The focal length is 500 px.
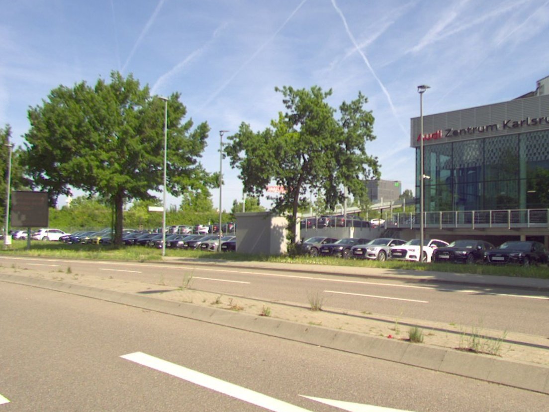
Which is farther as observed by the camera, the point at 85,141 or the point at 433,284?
the point at 85,141

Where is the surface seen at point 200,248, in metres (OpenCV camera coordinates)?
(-5.37, 3.04, 37.45)

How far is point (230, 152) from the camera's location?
24.5m

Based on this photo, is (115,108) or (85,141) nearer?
(85,141)

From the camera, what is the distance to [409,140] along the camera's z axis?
42119 mm

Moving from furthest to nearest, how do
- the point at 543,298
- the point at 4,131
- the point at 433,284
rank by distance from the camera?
the point at 4,131 > the point at 433,284 > the point at 543,298

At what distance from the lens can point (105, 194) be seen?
116ft

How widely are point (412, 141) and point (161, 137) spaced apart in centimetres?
2065

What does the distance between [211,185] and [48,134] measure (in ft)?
39.5

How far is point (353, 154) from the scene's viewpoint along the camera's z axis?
2376cm

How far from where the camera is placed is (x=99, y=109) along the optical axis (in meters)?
36.1

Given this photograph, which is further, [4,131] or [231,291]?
[4,131]

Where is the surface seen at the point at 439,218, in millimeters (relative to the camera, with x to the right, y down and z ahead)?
(13043, 914, 37906)

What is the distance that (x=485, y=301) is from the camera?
10.4 m

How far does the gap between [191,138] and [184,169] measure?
10.6 ft

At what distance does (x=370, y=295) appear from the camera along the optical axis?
11400 mm

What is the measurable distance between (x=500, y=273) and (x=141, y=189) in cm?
2751

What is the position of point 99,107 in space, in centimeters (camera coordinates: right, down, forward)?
(-1198, -659, 3589)

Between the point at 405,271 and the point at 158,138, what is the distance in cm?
2507

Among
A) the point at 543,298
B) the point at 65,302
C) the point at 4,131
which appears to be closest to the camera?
the point at 65,302

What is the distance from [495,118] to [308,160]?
1825 cm

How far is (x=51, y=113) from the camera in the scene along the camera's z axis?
37189mm

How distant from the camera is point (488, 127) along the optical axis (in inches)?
1450
